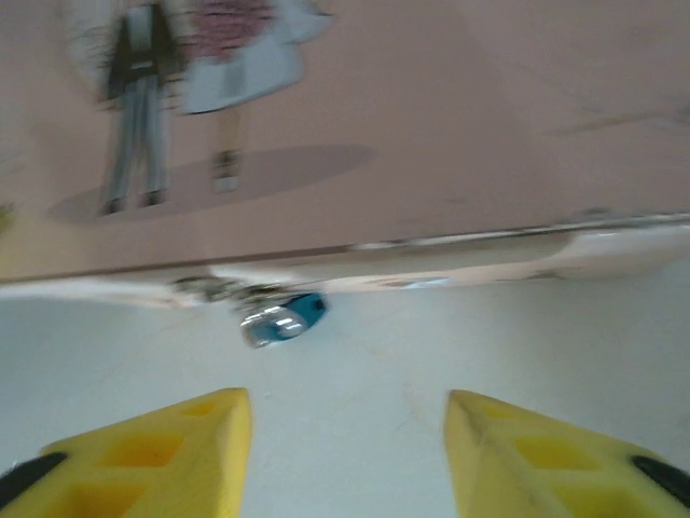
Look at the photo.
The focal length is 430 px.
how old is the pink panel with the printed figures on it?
Can't tell its age from a photo.
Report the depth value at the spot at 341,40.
around 9.3 cm
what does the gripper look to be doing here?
probably reaching for the small shiny blue item
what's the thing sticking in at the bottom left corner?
a yellow gripper finger
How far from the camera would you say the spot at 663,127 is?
around 6.6 cm
